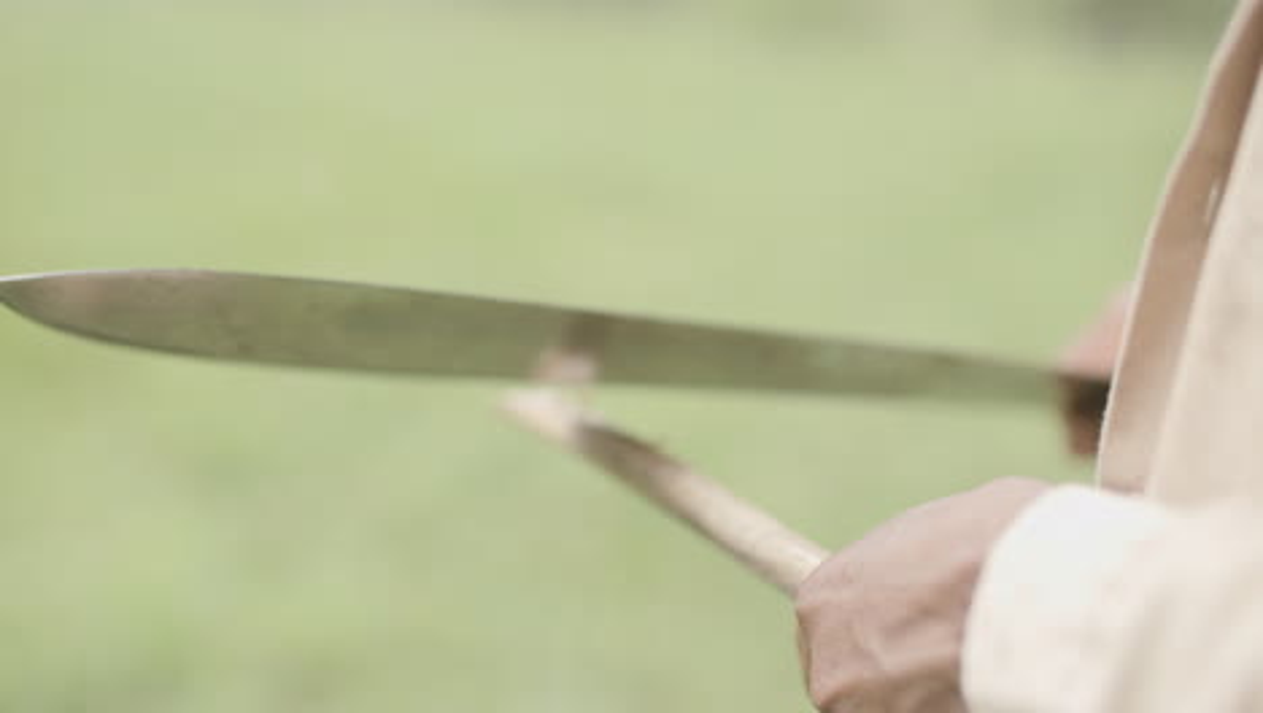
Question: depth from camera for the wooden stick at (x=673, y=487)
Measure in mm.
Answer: 1073 mm.

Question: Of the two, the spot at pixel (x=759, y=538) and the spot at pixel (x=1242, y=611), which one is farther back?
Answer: The spot at pixel (x=759, y=538).

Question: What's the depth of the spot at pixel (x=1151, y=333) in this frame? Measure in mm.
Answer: 904 mm.

